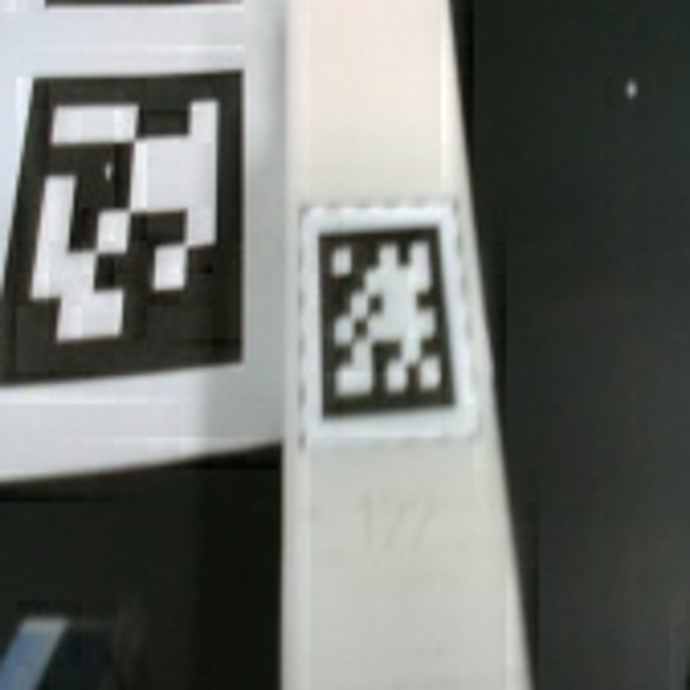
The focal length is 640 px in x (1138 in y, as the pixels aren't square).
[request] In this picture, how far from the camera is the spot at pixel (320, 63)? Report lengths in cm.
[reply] 11.3 centimetres
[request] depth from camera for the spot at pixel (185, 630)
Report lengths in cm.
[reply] 11.2 centimetres
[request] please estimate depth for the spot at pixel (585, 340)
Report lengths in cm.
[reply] 12.9 centimetres
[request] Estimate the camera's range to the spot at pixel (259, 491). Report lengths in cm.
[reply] 12.0 centimetres
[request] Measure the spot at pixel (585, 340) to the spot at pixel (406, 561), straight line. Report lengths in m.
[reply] 0.064 metres
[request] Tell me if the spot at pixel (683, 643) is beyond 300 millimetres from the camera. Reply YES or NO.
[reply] NO
